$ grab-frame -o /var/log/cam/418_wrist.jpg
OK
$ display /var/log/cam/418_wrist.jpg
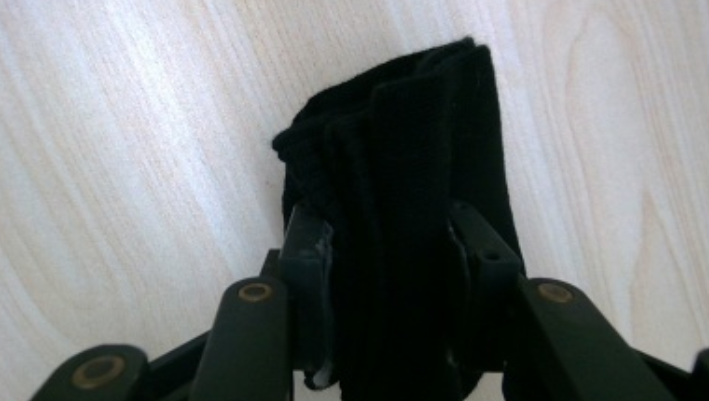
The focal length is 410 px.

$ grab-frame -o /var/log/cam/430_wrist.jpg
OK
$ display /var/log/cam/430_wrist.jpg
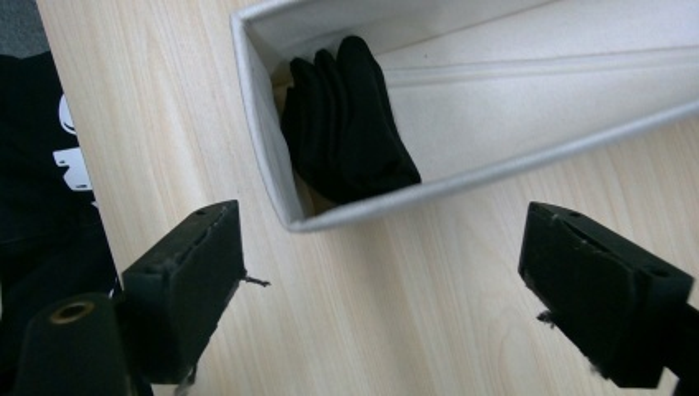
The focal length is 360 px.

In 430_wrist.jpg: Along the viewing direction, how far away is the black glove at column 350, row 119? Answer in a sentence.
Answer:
In camera coordinates, the black glove at column 350, row 119 has a depth of 8.9 inches.
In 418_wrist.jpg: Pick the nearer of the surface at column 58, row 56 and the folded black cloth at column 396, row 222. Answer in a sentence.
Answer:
Comparing the surface at column 58, row 56 and the folded black cloth at column 396, row 222, the smaller distance from the camera belongs to the folded black cloth at column 396, row 222.
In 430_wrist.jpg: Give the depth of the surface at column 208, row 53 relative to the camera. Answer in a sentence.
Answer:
Looking through the camera, the surface at column 208, row 53 is about 9.9 inches away.
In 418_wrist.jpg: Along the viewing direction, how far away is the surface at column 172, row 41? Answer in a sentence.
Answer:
The camera is separated from the surface at column 172, row 41 by 4.9 inches.
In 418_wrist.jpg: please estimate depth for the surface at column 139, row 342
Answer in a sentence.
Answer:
In camera coordinates, the surface at column 139, row 342 has a depth of 5.2 inches.
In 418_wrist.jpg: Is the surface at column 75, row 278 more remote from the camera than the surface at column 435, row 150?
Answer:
Yes
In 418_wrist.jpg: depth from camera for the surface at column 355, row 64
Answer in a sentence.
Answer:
Looking through the camera, the surface at column 355, row 64 is about 5.2 inches away.
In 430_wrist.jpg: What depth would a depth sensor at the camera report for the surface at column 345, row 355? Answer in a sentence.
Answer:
From the lens, the surface at column 345, row 355 is about 9.9 inches away.
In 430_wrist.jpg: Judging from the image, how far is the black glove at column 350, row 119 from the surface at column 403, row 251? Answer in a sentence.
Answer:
The straight-line distance between the black glove at column 350, row 119 and the surface at column 403, row 251 is 3.9 inches.
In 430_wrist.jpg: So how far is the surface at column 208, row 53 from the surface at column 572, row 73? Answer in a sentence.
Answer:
The distance of the surface at column 208, row 53 from the surface at column 572, row 73 is about 10.3 inches.
